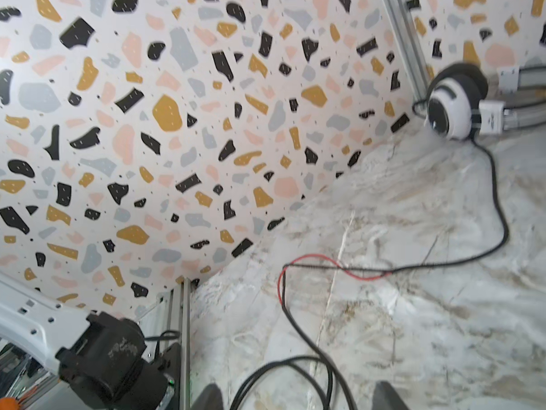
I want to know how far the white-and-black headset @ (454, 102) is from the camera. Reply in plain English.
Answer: The distance from the camera to the white-and-black headset @ (454, 102) is 47.4 centimeters.
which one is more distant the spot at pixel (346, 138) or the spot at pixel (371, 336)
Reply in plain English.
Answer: In this photo, of the spot at pixel (346, 138) and the spot at pixel (371, 336), the more distant one is the spot at pixel (346, 138).
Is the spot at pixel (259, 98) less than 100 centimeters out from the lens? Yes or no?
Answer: Yes.
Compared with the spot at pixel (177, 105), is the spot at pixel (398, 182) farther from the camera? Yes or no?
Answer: No.
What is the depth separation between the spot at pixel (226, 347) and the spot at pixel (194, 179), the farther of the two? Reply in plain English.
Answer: The difference in camera distance, the spot at pixel (194, 179) minus the spot at pixel (226, 347), is 23.8 centimeters.
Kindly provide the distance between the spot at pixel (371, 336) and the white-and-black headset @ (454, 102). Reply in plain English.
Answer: A string stretched from the spot at pixel (371, 336) to the white-and-black headset @ (454, 102) would measure 37.3 centimeters.
